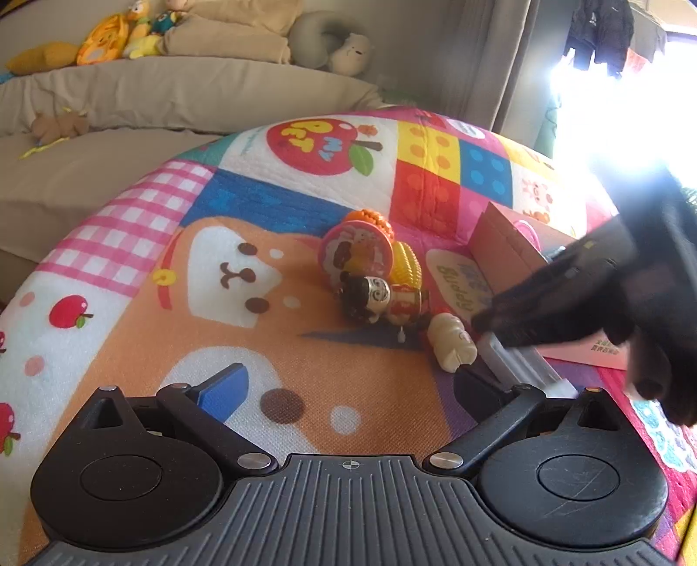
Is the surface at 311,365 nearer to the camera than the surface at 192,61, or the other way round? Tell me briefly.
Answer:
The nearer one is the surface at 311,365.
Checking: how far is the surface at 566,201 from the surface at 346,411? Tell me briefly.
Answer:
Approximately 0.560 m.
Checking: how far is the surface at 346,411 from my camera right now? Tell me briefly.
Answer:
Estimated at 0.164 m.
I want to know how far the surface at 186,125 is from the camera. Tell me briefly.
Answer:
Depth: 0.896 m.
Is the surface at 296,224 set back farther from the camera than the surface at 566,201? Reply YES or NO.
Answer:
NO
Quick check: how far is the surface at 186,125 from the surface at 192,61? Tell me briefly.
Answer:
Approximately 0.237 m.
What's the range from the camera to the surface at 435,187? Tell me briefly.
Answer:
About 0.406 m from the camera.
